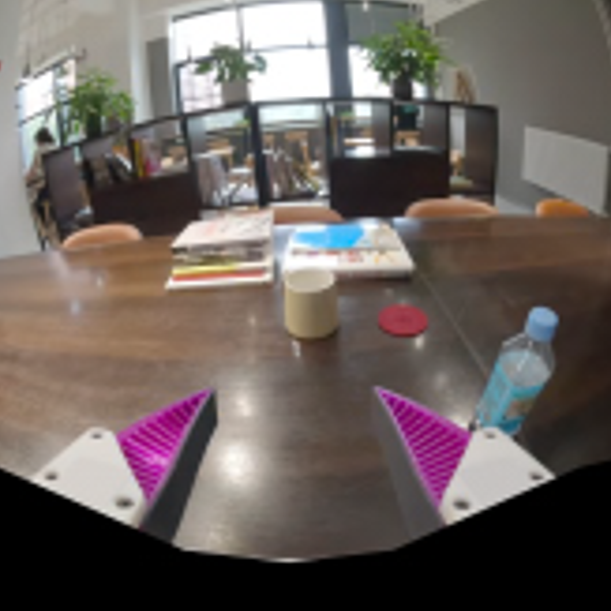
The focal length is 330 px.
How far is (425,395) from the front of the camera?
0.407 meters

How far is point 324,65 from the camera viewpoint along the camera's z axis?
15.836ft

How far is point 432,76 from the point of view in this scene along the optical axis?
4.959 feet

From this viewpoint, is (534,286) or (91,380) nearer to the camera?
(91,380)

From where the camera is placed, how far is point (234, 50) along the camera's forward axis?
4.580 feet

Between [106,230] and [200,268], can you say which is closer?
[200,268]

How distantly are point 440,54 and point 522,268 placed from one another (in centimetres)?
165.0

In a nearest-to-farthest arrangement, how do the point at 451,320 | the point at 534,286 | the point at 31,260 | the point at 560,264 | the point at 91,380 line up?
the point at 91,380, the point at 451,320, the point at 534,286, the point at 560,264, the point at 31,260

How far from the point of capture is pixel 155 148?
1653 mm

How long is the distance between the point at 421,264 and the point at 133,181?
5.519 feet

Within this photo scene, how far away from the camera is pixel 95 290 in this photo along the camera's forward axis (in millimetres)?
717

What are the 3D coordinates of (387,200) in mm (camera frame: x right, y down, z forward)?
(485, -597, 1791)

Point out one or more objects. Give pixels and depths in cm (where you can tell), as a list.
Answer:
- small red lid (402, 324): 54.0 cm
- clear plastic water bottle (515, 372)
- white cup (312, 301): 49.2 cm
- dark wooden table (95, 354): 50.4 cm

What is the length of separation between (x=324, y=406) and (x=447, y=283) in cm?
40.4

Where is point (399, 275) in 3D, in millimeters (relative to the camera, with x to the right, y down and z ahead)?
(199, -60, 675)

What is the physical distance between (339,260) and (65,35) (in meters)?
7.215

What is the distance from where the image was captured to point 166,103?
4961 millimetres

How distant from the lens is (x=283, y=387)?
0.441 metres
